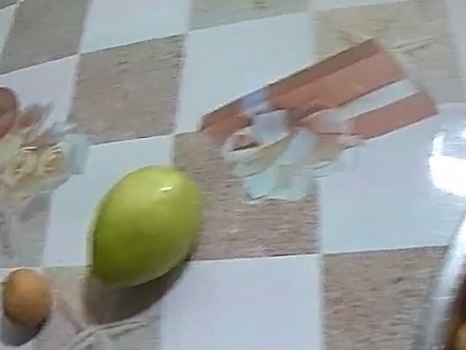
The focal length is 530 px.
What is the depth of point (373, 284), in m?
0.201
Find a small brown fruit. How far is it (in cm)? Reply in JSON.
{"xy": [27, 298], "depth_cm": 20.8}
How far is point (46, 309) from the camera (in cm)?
21.6
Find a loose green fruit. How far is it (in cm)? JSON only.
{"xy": [145, 236], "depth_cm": 19.1}
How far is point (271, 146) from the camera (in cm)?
23.0
